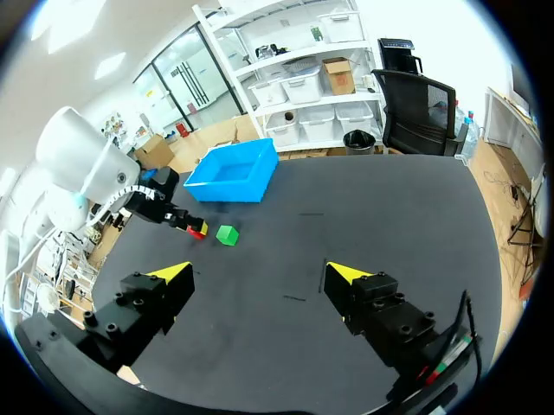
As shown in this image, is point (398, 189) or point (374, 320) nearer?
point (374, 320)

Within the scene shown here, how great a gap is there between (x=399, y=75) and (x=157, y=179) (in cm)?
99.4

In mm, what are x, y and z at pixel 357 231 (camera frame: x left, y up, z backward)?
(-154, -50, -281)

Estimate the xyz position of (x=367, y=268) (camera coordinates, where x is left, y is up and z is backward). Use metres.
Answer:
(-0.152, -0.100, -0.233)

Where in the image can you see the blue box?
(235, 176)

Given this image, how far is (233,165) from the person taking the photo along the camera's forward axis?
57.2 cm

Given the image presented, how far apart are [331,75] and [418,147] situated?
0.751 meters

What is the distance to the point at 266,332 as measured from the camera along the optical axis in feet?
0.734

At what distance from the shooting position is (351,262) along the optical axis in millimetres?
251

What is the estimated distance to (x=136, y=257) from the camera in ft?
1.494

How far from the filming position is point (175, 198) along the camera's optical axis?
590mm

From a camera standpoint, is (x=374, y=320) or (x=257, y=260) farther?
(x=257, y=260)

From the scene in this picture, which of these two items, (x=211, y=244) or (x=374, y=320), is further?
(x=211, y=244)

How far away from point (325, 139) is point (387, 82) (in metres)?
0.853

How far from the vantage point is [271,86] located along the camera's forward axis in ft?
4.107

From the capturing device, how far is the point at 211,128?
137.96 inches

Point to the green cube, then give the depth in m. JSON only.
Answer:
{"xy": [227, 234], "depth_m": 0.348}

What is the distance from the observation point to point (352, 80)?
0.978 metres

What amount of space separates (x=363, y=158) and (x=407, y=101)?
2.119 feet
